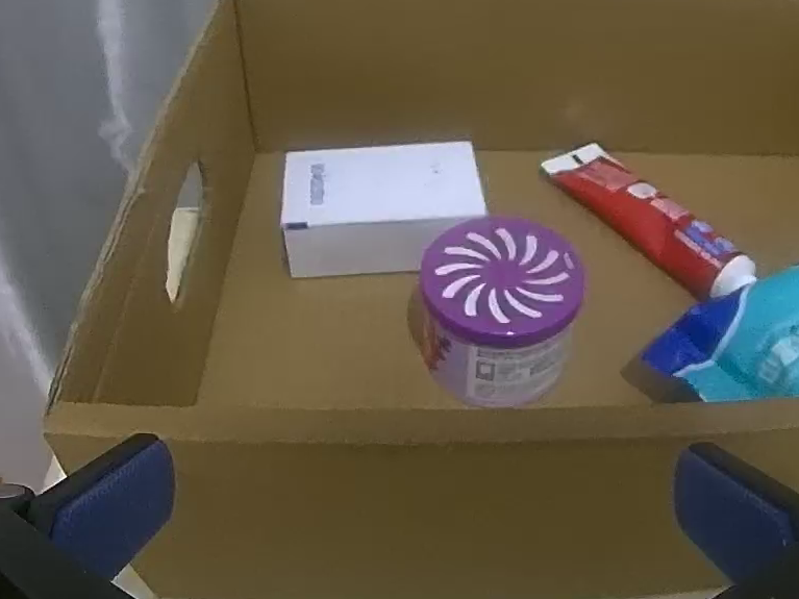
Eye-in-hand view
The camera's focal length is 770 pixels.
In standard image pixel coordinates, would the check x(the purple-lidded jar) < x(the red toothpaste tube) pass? yes
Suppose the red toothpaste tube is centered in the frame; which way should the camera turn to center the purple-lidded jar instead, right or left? left
